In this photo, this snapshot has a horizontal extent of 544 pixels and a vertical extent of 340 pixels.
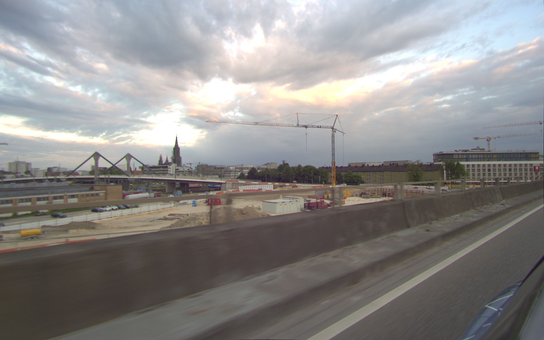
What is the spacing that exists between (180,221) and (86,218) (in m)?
41.7

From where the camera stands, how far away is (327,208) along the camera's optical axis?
7982 centimetres

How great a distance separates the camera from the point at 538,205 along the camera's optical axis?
38.0 ft

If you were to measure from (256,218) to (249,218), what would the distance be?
1181mm

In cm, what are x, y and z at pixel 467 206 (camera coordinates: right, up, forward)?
(617, -120, 870)

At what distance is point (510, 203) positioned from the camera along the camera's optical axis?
10.6 meters

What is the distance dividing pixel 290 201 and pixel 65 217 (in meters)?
58.7

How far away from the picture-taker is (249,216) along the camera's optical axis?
48401mm

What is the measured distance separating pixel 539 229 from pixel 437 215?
2422mm

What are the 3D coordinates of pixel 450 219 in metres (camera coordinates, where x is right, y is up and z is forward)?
(4.62, -1.28, 7.15)

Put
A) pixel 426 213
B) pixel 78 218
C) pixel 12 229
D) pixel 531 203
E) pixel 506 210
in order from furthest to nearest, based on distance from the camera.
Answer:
pixel 78 218 → pixel 12 229 → pixel 531 203 → pixel 506 210 → pixel 426 213

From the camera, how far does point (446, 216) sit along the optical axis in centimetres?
760

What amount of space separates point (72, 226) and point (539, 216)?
7213 centimetres

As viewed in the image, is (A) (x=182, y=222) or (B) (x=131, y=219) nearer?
(A) (x=182, y=222)

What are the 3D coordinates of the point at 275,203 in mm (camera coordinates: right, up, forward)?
(1807, -9030, 71304)

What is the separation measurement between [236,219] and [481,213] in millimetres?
40953

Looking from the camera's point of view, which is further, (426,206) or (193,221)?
(193,221)

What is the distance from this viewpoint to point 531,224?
7.69m

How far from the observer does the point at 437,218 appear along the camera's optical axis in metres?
7.17

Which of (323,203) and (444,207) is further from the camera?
(323,203)

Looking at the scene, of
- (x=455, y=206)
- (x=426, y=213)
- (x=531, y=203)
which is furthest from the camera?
(x=531, y=203)

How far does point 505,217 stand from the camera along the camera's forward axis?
8.73 meters

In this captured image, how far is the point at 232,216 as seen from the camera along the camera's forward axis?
155 ft
